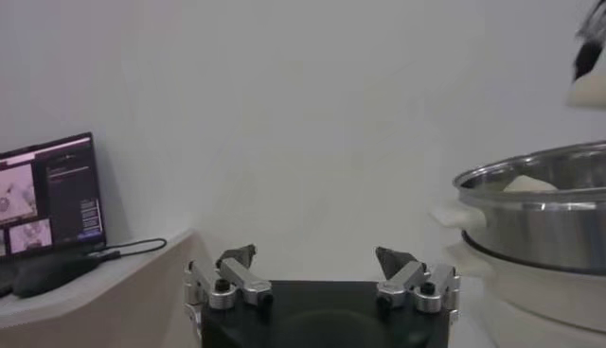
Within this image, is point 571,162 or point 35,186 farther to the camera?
point 35,186

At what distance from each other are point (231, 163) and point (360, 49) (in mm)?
366

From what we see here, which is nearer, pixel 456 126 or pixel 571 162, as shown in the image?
pixel 571 162

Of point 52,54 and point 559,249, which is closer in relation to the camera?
point 559,249

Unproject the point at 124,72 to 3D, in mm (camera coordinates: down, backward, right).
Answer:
(-230, -691, -403)

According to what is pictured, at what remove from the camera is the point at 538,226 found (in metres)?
0.29

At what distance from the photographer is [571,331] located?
0.29m

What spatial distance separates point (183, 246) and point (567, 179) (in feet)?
2.37

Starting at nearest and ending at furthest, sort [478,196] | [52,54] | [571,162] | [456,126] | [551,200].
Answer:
[551,200]
[478,196]
[571,162]
[456,126]
[52,54]

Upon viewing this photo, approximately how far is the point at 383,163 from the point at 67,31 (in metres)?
0.76

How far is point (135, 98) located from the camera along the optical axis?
2.272ft

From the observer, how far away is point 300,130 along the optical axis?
0.67 m

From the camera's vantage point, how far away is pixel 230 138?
68.3cm

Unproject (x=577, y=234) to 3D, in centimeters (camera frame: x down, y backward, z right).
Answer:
(5.1, -26.4, 23.3)

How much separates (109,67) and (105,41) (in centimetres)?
5.9

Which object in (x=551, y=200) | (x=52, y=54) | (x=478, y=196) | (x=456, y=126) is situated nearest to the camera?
(x=551, y=200)

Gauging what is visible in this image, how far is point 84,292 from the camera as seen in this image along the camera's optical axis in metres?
0.38

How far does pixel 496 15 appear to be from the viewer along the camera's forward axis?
2.041ft

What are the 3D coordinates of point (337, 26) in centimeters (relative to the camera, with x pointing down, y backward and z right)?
(-31.2, -65.2, 6.9)

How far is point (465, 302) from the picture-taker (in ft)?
1.70

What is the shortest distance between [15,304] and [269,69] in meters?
0.56

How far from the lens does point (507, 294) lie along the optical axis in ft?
1.11

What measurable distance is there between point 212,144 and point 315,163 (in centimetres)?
23.1
